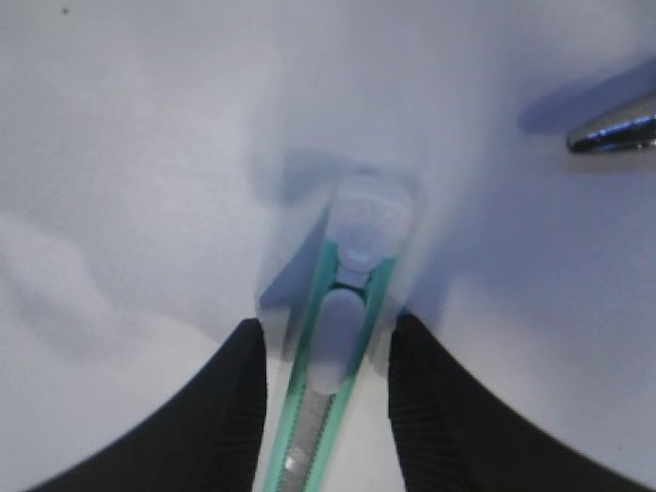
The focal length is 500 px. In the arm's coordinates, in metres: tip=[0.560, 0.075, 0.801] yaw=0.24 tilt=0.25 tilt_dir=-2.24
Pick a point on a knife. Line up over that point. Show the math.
Knife: pixel (343, 308)
Going straight down, the gripper lands at: (324, 331)
Gap right in the picture ≈ 0.006 m
Gap up in the picture ≈ 0.016 m
Picture right, in the arm's axes = (cos(yaw), sin(yaw)) = (cos(0.24), sin(0.24)) = (0.971, 0.238)
Picture up, in the arm's axes = (-sin(yaw), cos(yaw)) = (-0.238, 0.971)
Move = gap right × picture right + gap up × picture up = 0.006 × (0.971, 0.238) + 0.016 × (-0.238, 0.971) = (0.002, 0.017) m
New position = tip + move = (0.560, 0.075) + (0.002, 0.017) = (0.562, 0.092) m
Length of the move = √(0.002² + 0.017²) = 0.017 m
Lined up before the move (within 0.02 m)? 0.017 < 0.02, so yes
